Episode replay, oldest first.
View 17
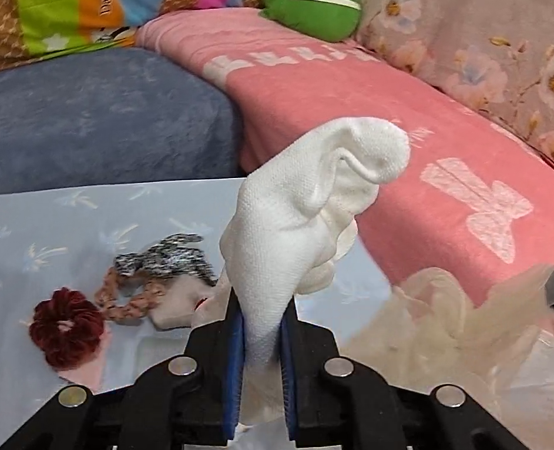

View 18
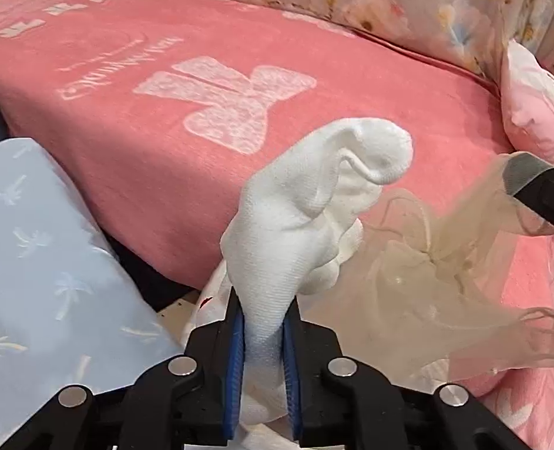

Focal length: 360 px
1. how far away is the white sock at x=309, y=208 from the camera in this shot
Around 10.4 cm.
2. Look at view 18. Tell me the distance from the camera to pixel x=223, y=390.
Around 7.5 cm.
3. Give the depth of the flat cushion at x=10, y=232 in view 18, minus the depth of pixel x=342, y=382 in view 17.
25.2 cm.
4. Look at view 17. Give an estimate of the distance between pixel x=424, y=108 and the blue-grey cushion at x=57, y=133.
Around 83.4 cm.
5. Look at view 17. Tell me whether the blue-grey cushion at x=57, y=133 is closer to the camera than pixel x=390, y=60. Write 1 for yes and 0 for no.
1
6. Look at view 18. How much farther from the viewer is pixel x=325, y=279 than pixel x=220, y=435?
Around 7.0 cm.
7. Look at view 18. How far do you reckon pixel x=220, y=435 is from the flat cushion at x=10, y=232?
Around 38.6 cm.
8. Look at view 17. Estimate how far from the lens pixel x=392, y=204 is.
Around 54.5 cm.
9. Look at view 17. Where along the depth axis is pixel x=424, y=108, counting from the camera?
Around 84.4 cm.
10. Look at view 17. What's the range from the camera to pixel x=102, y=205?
Around 42.1 cm.
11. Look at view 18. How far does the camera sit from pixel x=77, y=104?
Around 44.0 cm.
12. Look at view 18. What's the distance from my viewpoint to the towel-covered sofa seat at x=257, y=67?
Around 59.5 cm.
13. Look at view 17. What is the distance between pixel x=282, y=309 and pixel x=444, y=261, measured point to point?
Around 47.7 cm.
